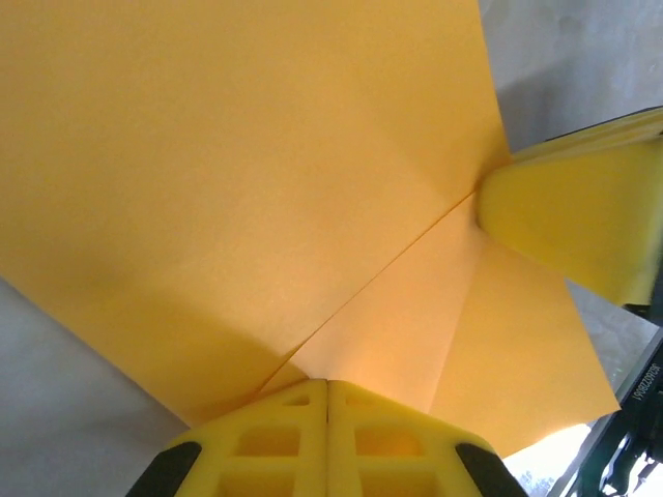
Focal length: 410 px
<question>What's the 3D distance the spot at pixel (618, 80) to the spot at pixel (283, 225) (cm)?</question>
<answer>roughly 18 cm</answer>
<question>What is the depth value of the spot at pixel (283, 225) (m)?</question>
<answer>Estimated at 0.08 m.</answer>
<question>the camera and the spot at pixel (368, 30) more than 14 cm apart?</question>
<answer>No</answer>
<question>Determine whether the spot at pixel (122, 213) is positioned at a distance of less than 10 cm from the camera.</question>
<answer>Yes</answer>
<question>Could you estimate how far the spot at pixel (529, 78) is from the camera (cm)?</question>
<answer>Roughly 13 cm.</answer>
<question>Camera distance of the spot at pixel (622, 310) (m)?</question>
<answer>Depth: 0.25 m.</answer>
